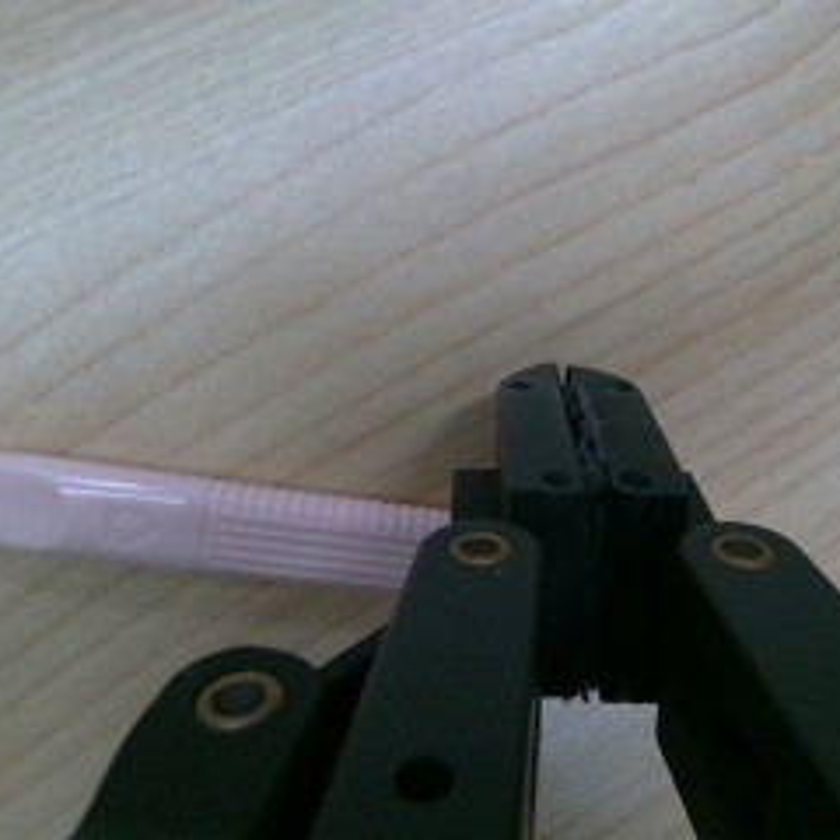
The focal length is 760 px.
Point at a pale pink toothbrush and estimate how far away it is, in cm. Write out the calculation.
Position in the image: (96, 509)
Edge pixels: (87, 553), (98, 462)
Span in the image = sqrt((98 - 87)^2 + (553 - 462)^2) = 92 px
True span: about 1.2 cm
Depth = focal length * true span / span in the image = 760 * 1.2 / 92 = 9.9 cm
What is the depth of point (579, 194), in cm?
10.7
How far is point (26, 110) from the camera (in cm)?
9.3
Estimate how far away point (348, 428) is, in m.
0.105
